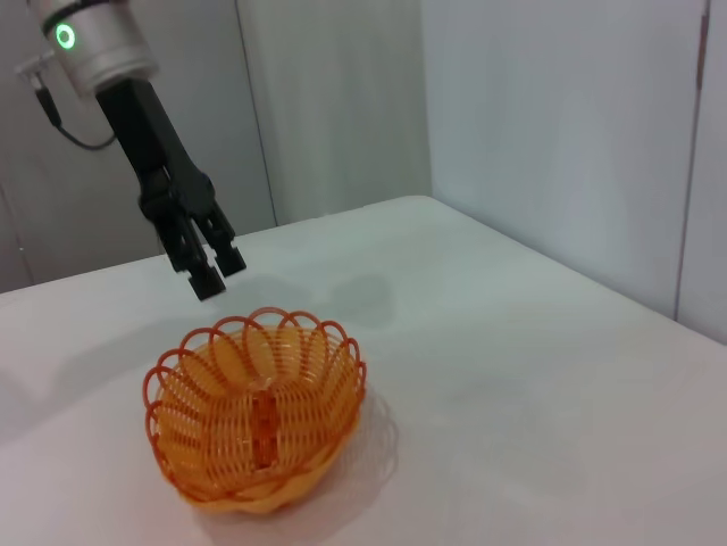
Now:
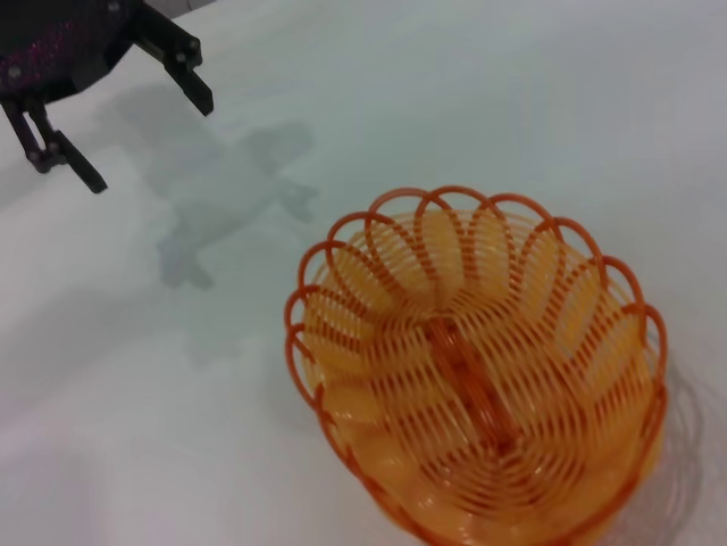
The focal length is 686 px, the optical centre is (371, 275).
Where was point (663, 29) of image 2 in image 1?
[593, 336]
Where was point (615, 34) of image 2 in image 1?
[549, 335]
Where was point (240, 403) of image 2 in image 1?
out of view
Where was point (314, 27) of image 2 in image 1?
[274, 290]
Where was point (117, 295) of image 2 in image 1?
out of view
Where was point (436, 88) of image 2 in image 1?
[384, 364]
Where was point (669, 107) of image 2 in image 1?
[601, 414]
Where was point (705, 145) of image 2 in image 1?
[636, 457]
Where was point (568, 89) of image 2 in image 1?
[507, 382]
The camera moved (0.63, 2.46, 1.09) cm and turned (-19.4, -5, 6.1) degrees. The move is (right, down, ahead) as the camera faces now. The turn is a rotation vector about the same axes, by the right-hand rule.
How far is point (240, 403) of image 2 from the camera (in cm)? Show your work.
In image 1: out of view, so can't triangulate
Estimated depth ≈ 34.5 cm
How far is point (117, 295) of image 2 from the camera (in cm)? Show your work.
In image 1: out of view, so can't triangulate
Estimated depth ≈ 42.5 cm
